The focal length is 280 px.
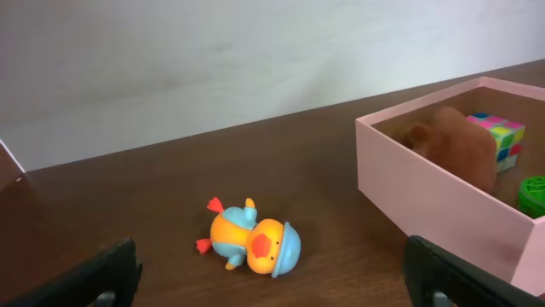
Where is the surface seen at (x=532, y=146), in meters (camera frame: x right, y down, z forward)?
(0.286, -0.009, 0.302)

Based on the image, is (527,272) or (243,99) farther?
(243,99)

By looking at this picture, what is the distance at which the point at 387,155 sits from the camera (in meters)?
0.279

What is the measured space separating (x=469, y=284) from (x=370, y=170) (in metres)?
0.266

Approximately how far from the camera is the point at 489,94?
13.33 inches

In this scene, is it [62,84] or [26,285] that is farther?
[62,84]

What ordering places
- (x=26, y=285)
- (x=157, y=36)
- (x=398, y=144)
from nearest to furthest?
(x=398, y=144) → (x=26, y=285) → (x=157, y=36)

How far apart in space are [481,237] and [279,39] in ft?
1.530

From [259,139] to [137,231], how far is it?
0.264 m

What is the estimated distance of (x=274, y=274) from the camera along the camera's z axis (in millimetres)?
259

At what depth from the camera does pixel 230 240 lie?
0.920ft

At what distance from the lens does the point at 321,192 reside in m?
0.373

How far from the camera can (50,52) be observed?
0.510 m

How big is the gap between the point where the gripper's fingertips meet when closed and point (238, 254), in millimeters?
202

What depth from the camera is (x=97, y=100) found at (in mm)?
558

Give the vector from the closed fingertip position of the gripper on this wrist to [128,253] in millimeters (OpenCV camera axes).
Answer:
(-46, -2, -7)

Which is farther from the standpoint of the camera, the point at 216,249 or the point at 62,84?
the point at 62,84

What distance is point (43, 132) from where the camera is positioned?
22.76 inches

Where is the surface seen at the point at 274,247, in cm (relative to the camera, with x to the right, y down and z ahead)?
(0.1, 8.7, 25.8)

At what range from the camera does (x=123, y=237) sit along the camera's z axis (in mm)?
371

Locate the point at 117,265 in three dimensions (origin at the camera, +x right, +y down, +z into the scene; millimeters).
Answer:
(-47, 34, 82)

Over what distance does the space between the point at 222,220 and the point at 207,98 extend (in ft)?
1.164

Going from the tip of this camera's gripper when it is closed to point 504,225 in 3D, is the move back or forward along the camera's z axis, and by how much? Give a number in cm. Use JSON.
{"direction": "forward", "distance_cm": 8.7}

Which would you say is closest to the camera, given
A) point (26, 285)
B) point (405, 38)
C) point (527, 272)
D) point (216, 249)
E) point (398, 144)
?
point (527, 272)

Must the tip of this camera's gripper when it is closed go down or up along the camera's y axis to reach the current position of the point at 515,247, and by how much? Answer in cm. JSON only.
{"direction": "down", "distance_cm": 2.7}

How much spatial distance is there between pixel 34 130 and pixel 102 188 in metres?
0.238

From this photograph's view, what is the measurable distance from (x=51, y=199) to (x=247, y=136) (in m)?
0.373
